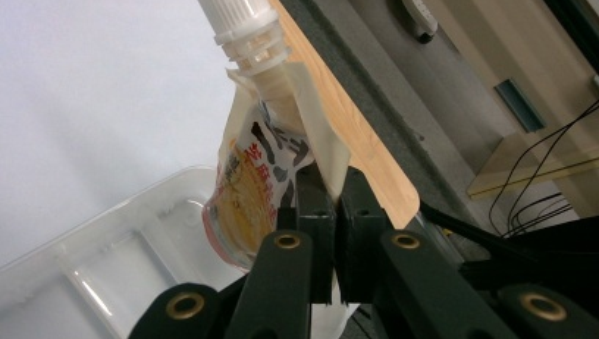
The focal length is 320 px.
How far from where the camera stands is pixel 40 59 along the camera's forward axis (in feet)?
0.819

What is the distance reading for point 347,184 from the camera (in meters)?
0.094

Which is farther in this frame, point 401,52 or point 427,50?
point 427,50

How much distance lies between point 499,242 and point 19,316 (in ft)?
4.124

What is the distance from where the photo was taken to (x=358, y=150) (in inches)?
15.81

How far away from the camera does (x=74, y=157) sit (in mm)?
237

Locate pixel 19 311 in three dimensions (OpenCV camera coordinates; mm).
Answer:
(-173, 88, 196)

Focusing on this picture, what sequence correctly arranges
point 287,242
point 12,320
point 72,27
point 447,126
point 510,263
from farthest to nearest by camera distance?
point 447,126, point 510,263, point 72,27, point 12,320, point 287,242

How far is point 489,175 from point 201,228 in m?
1.500

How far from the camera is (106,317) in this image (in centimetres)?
21.5

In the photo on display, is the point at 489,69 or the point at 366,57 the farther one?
the point at 366,57

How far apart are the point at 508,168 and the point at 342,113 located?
129.4 cm

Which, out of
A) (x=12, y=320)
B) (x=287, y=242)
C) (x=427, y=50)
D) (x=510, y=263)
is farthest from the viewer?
(x=427, y=50)

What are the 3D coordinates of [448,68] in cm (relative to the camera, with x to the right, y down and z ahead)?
(80.9, -55.0, 172.6)

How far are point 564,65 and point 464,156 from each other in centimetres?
58.8

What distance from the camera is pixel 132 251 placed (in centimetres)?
23.5

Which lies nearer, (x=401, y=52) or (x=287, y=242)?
(x=287, y=242)

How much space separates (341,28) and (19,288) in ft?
4.812

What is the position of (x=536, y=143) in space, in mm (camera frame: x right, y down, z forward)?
(866, -96, 1158)

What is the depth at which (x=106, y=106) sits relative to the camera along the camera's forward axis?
261mm

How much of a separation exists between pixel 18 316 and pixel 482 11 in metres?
1.348

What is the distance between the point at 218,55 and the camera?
32.9cm

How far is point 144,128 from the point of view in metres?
0.269
